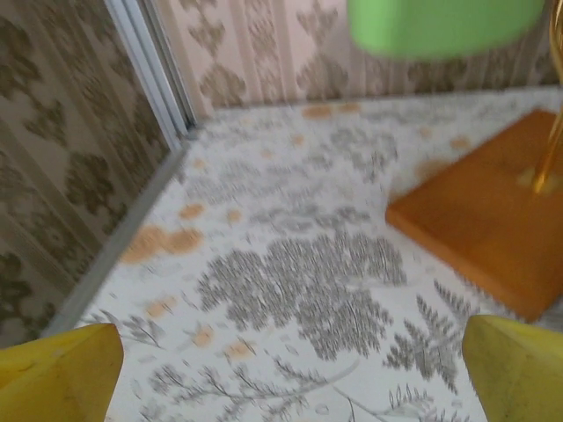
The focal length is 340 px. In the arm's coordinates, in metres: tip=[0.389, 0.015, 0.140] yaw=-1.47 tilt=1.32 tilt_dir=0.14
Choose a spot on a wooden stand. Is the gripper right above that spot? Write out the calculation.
Wooden stand: at (493, 229)
Spot straight below the gripper: below the picture
Gap right in the picture ≈ 0.131 m
Gap up in the picture ≈ 0.125 m
Picture right, in the arm's axes = (cos(yaw), sin(yaw)) = (cos(-1.47), sin(-1.47)) = (0.101, -0.995)
Picture up, in the arm's axes = (-sin(yaw), cos(yaw)) = (0.995, 0.101)
Move = gap right × picture right + gap up × picture up = 0.131 × (0.101, -0.995) + 0.125 × (0.995, 0.101) = (0.138, -0.118) m
New position = tip + move = (0.389, 0.015) + (0.138, -0.118) = (0.527, -0.103) m
Distance to move = √(0.138² + (-0.118)²) = 0.182 m
Lined up (within 0.02 m)? 0.182 ≥ 0.02, so no
